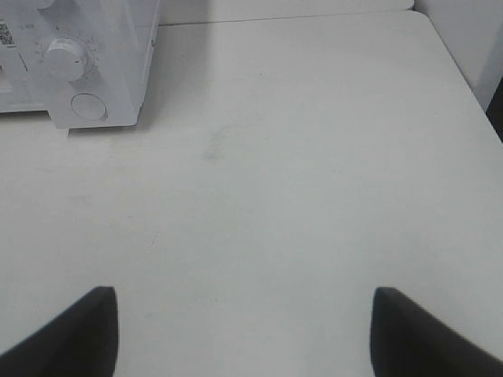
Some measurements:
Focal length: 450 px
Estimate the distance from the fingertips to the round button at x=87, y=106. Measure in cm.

43.3 centimetres

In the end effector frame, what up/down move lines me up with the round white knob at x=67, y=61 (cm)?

up by 4.1 centimetres

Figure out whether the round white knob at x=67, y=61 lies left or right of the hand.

left

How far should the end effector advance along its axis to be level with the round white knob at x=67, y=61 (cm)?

35.3 centimetres

